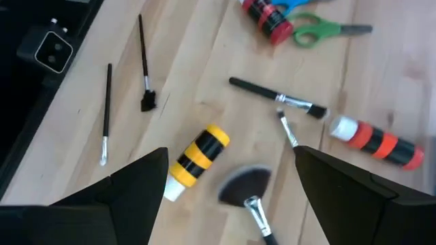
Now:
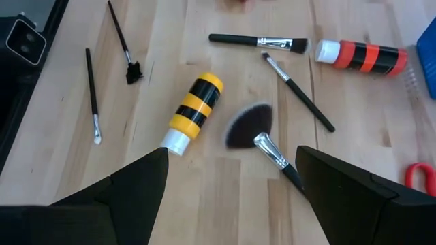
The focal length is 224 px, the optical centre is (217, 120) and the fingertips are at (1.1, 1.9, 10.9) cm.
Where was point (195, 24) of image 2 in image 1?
[219, 59]
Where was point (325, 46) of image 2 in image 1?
[342, 124]
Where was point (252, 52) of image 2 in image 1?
[268, 105]
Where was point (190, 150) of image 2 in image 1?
[184, 196]
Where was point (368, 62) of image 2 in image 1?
[382, 151]
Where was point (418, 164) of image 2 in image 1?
out of view
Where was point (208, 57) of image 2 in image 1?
[223, 101]
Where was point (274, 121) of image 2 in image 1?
[270, 186]
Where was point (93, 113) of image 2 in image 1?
[103, 135]
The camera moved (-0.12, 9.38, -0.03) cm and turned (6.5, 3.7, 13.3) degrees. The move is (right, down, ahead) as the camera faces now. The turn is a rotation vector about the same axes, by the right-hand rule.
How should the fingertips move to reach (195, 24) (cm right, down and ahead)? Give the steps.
Match in image 1: (219, 59)
Lens distortion: small
Corrected for the turn = (219, 59) rotated by (-6.5, -3.7, -13.3) degrees = (194, 88)
Disparity in y = 88 - 24 = 64 px
Pixels from centre = 88 - 120 = -32 px
Depth = (focal length * move down - pixels from centre * move ahead) / disparity = (224 * 9.38 - (-32) * (-0.03)) / 64 = (2101.12 - 0.96) / 64 = 2100.16 / 64 = 32.8 cm
Right of the camera ≈ -3.2 cm
Down from the camera ≈ -14.3 cm
From the fingertips = (right, down, depth) - fingertips = (-3.2, -14.3, 32.8) - (1.1, 1.9, 10.9) = (-4.3, -16.2, 21.9) cm
Between the fingers? no
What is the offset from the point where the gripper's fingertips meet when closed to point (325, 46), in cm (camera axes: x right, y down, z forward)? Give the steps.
Match in image 1: (342, 124)
Lens distortion: small
Corrected for the turn = (342, 124) rotated by (-6.5, -3.7, -13.3) degrees = (324, 122)
Disparity in y = 122 - 46 = 76 px
Pixels from centre = 122 - 120 = 2 px
Depth = (focal length * move down - pixels from centre * move ahead) / disparity = (224 * 9.38 - 2 * (-0.03)) / 76 = (2101.12 - (-0.06)) / 76 = 2101.18 / 76 = 27.6 cm
Right of the camera ≈ 13.5 cm
Down from the camera ≈ -9.2 cm
From the fingertips = (right, down, depth) - fingertips = (13.5, -9.2, 27.6) - (1.1, 1.9, 10.9) = (12.4, -11.1, 16.7) cm
Between the fingers? no
